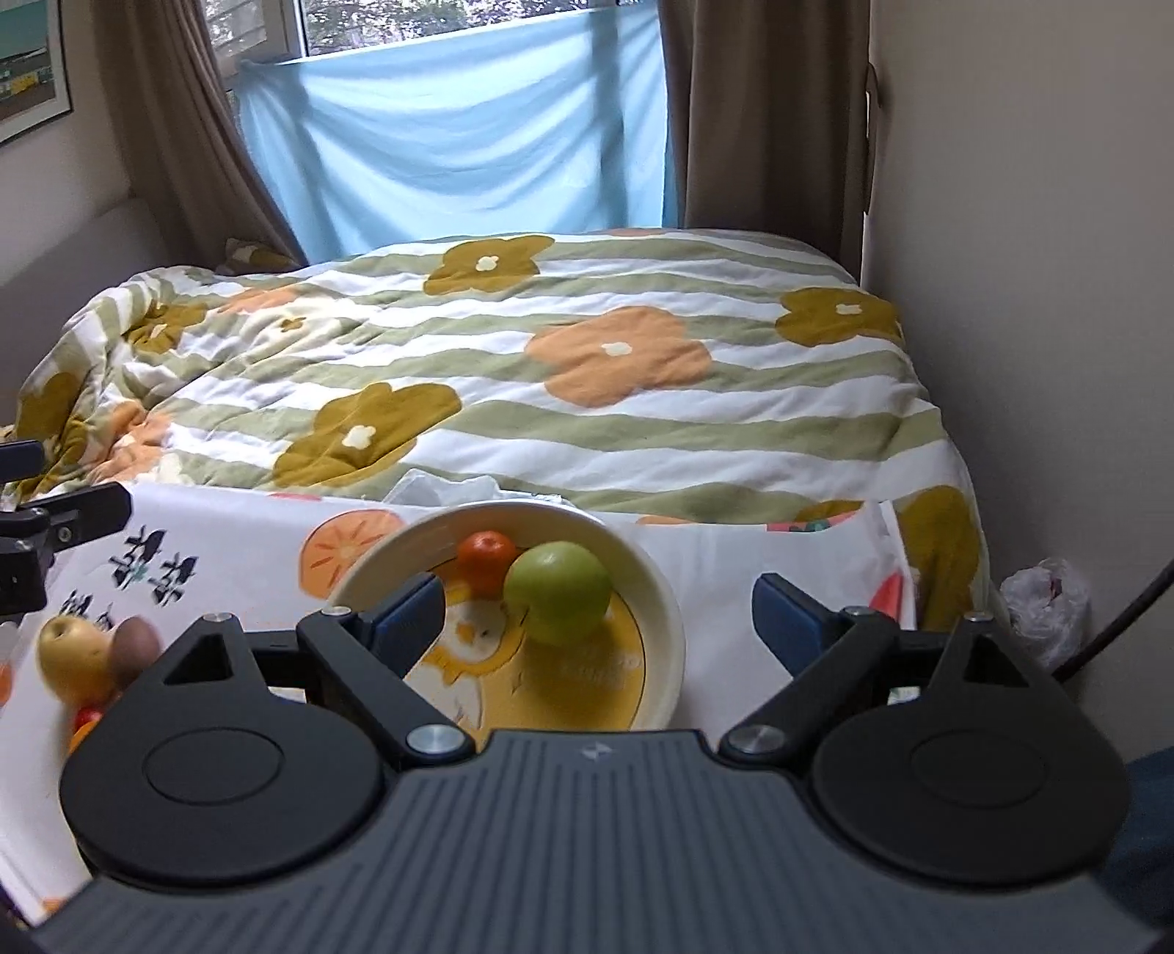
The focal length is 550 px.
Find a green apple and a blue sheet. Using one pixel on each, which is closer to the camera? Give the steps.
Green apple: at (556, 584), depth ~ 26.4 cm
Blue sheet: at (536, 124), depth ~ 130.2 cm
Comparison: 26.4 < 130.2
Closer: green apple
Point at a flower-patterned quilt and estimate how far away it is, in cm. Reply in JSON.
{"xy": [679, 376], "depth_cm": 78.5}
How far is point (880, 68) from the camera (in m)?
0.889
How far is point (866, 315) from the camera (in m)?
0.846
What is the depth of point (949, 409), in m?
0.878
